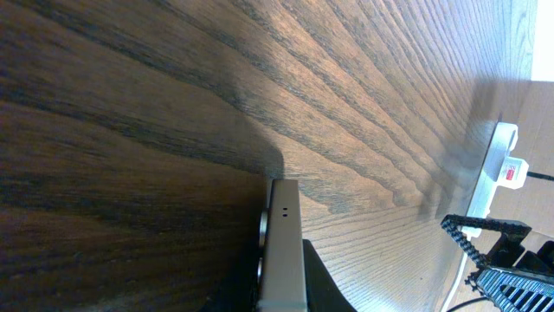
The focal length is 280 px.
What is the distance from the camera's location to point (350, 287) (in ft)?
0.596

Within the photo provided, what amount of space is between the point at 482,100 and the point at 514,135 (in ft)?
0.648

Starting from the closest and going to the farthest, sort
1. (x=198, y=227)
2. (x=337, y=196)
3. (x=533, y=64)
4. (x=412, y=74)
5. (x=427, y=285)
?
1. (x=198, y=227)
2. (x=337, y=196)
3. (x=412, y=74)
4. (x=427, y=285)
5. (x=533, y=64)

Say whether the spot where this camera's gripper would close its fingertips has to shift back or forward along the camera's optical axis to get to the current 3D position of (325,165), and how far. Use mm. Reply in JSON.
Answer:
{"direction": "forward", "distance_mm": 27}

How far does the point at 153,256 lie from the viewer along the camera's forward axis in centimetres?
7.4

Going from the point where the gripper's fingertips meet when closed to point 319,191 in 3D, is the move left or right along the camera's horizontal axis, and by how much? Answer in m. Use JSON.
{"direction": "right", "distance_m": 0.019}

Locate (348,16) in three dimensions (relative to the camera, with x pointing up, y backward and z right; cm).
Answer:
(5.4, -10.8, 2.6)

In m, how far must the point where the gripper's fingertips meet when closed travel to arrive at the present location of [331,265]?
0.068

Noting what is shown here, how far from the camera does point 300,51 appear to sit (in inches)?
3.69

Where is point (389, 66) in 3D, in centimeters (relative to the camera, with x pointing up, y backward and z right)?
(4.6, -14.3, 5.6)

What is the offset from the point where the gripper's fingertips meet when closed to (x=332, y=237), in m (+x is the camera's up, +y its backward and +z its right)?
(-0.008, -0.049, 0.028)

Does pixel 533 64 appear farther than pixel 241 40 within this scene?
Yes

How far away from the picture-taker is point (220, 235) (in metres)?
0.089

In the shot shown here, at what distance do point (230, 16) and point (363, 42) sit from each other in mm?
69

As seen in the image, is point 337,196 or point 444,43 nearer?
point 337,196

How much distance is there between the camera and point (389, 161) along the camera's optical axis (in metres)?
0.175

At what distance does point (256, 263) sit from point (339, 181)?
0.232ft

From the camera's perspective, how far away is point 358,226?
0.165 metres

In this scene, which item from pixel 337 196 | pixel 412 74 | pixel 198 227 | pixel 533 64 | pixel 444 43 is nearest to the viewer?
pixel 198 227

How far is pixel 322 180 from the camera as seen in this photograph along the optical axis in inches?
4.89

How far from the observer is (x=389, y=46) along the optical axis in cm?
13.8

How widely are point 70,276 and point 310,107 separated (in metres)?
0.085

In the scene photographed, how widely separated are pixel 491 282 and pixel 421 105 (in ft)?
0.470

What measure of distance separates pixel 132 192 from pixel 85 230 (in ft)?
0.039

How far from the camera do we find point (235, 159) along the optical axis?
8.5 cm

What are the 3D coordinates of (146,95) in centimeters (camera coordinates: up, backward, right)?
(1.4, -6.2, -3.0)

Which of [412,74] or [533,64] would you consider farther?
[533,64]
